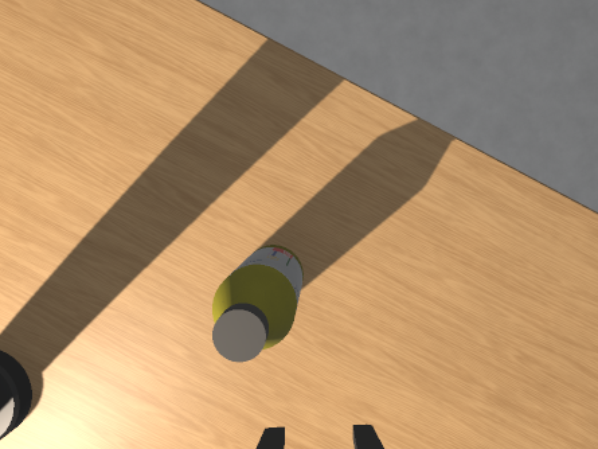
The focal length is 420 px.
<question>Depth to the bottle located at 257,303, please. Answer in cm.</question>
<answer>around 25.4 centimeters</answer>
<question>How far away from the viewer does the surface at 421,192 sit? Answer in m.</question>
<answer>around 0.377 meters</answer>
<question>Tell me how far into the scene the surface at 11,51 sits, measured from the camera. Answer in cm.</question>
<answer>around 38.8 centimeters</answer>
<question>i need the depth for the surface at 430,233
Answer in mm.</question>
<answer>around 380 millimeters</answer>
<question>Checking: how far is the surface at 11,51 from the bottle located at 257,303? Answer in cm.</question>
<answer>around 34.0 centimeters</answer>
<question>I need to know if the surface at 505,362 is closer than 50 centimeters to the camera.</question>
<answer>yes</answer>
